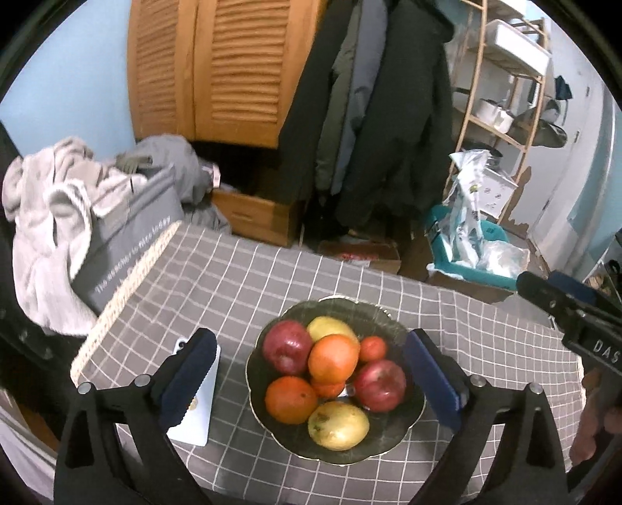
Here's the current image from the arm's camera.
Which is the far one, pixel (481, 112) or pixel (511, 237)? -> pixel (511, 237)
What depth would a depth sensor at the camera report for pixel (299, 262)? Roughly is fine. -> 44 centimeters
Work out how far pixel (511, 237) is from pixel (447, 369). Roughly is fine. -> 208 centimeters
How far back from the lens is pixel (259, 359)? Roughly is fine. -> 29 centimeters
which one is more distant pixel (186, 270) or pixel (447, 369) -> pixel (186, 270)
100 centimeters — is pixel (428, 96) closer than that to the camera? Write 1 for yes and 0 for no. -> 1
